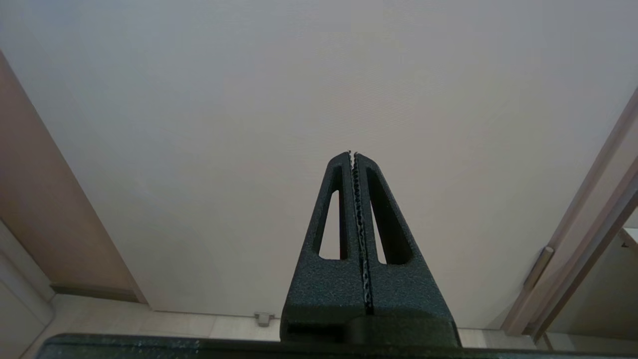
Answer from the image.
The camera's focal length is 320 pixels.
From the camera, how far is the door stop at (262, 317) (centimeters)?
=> It's roughly 82.3 cm from the lens.
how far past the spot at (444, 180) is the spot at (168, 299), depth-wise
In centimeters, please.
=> The gap is 31.8 cm.
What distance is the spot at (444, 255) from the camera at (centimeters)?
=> 64.0 cm, roughly.
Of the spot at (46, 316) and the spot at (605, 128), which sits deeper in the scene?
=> Farther: the spot at (46, 316)
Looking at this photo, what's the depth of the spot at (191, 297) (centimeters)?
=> It's 82.9 cm away.
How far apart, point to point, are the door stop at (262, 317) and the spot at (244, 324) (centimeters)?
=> Around 6.3 cm.
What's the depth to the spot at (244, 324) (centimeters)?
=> It's about 84.2 cm away.
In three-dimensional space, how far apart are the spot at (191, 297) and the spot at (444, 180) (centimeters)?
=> Roughly 68.7 cm in a straight line.
